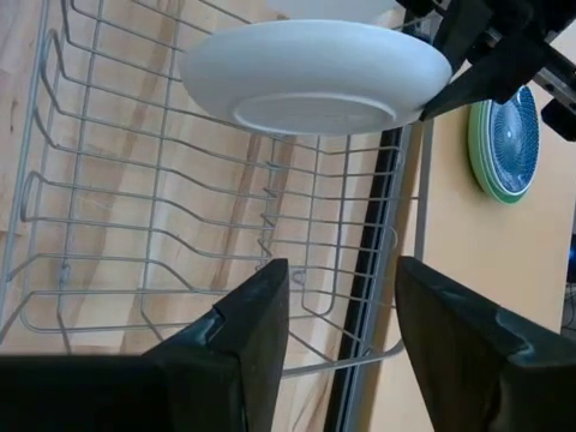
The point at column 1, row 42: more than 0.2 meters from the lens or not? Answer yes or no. yes
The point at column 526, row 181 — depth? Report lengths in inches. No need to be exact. 29 inches
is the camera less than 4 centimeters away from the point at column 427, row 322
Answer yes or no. no
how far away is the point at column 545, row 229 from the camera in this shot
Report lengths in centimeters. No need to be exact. 92 centimeters
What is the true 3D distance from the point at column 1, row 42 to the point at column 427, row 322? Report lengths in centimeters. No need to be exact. 35 centimeters
